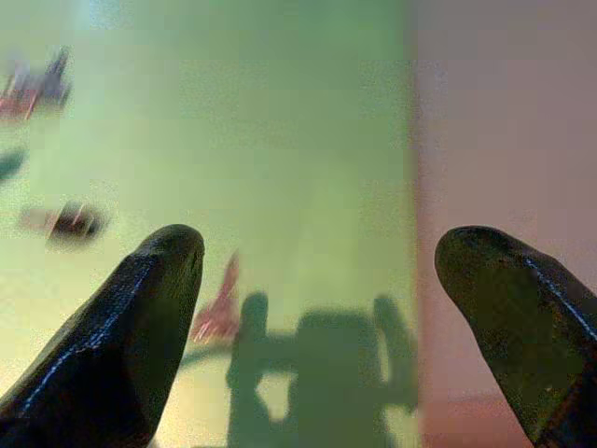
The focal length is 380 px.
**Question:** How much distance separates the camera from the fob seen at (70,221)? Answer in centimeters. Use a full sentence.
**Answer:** The fob seen at (70,221) sits 22.3 cm from the camera.

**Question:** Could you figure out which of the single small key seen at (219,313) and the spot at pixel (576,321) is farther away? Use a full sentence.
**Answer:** When the single small key seen at (219,313) and the spot at pixel (576,321) are compared by camera distance, the farther is the single small key seen at (219,313).

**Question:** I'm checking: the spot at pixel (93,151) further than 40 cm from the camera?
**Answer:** no

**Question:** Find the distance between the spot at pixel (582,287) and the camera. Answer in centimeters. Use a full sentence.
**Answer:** Measured from the camera, the spot at pixel (582,287) is 6.9 cm away.

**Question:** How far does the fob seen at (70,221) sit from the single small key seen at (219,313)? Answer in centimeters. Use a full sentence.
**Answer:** In the real scene, the single small key seen at (219,313) and the fob seen at (70,221) are separated by 10.3 cm, point to point.

